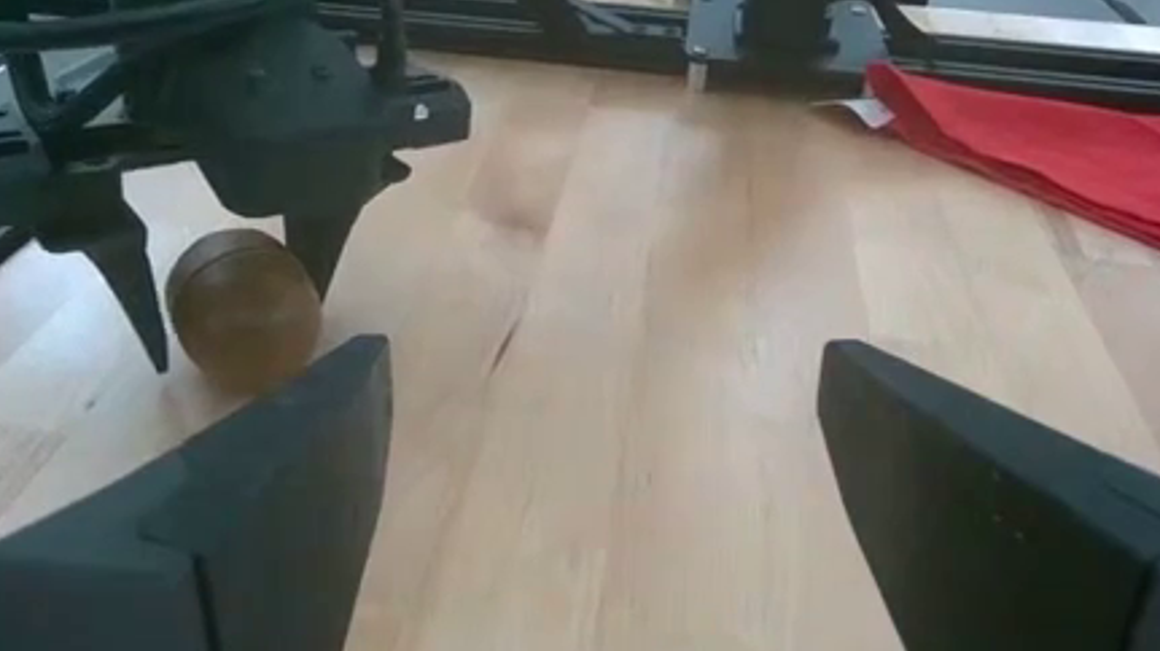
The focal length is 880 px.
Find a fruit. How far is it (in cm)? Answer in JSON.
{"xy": [243, 302], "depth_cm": 30.1}
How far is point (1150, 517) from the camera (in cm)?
6.4
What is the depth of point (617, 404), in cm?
32.3
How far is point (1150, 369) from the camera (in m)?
0.345
